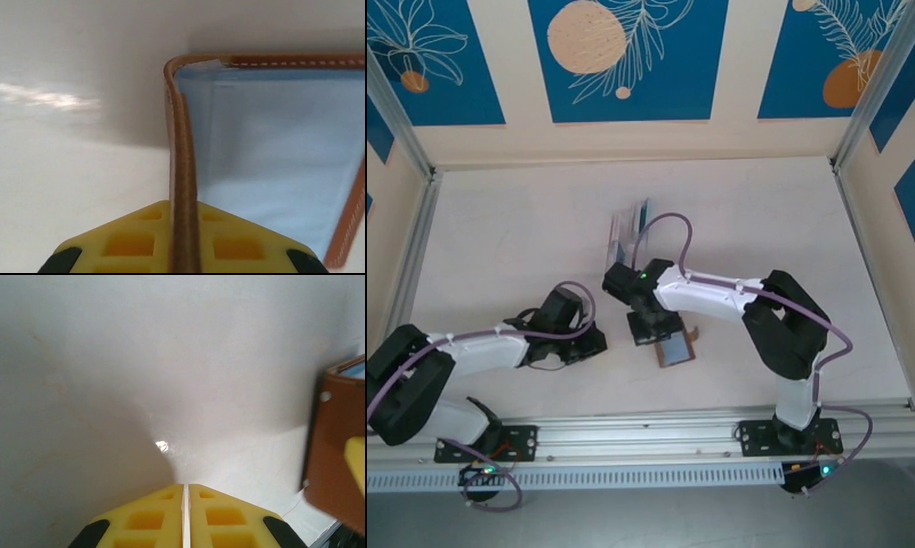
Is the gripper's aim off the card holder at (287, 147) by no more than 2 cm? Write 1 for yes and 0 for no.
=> 0
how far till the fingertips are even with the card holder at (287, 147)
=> 2.0 cm
